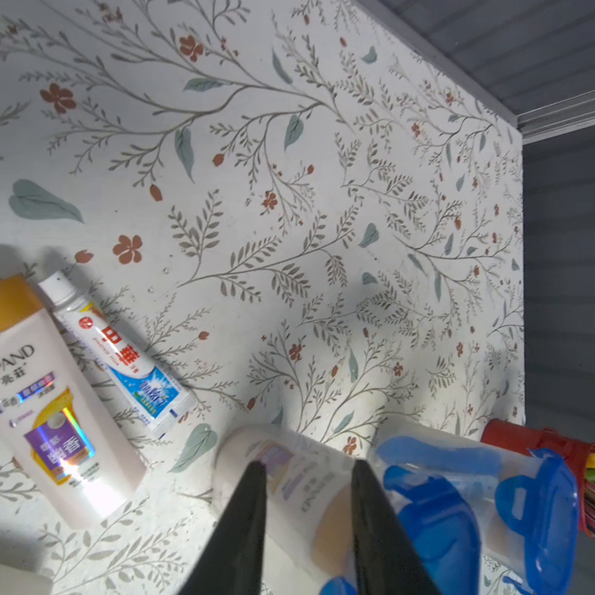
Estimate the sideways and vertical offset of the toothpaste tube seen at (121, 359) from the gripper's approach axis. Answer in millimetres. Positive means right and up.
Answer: -97, -36
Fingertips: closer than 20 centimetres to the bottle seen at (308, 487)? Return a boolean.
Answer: true
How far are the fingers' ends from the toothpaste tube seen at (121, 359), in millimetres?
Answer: 137
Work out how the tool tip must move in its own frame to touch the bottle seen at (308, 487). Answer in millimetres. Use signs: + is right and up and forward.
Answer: 3, -81, 53
